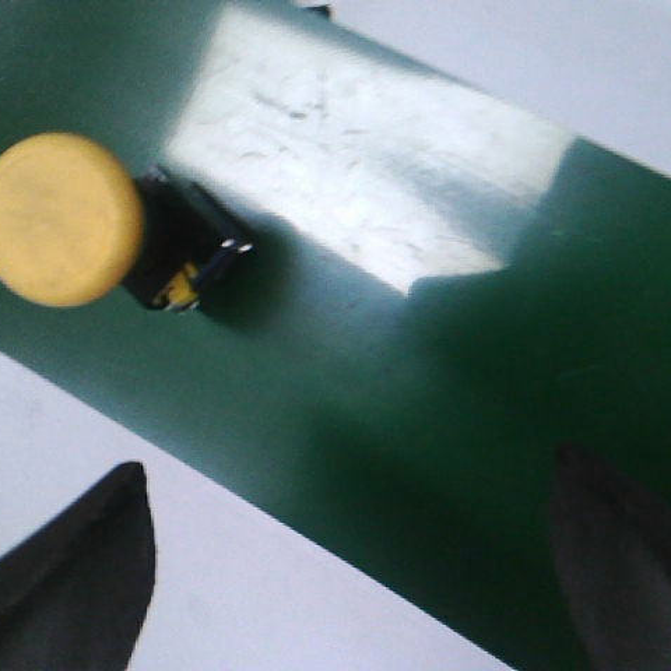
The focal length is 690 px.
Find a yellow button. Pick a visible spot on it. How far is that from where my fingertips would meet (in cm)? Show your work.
Where the fingertips would meet: at (361, 508), depth ≈ 11.7 cm
Yellow button: at (58, 208), depth ≈ 14.5 cm
Ahead = object depth - fingertip depth = 14.5 - 11.7 = 2.8 cm
Right of the fingertips ≈ -6.3 cm
Down from the fingertips ≈ -5.5 cm
Total distance = sqrt(ahead^2 + right^2 + down^2) = sqrt(2.8^2 + (-6.3)^2 + (-5.5)^2) = 8.8 cm
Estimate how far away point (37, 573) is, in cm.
8.1
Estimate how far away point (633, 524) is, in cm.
8.8
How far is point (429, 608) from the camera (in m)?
0.207
